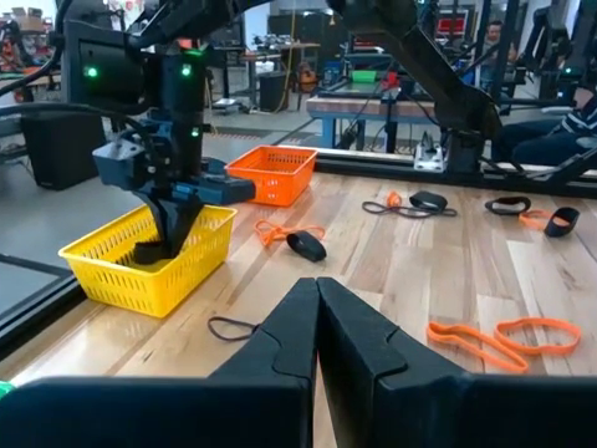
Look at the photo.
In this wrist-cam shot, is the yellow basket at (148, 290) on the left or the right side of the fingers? left
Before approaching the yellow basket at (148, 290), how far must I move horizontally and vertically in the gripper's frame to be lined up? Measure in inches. left by 5; down by 4
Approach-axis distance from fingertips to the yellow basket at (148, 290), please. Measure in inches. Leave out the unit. 8
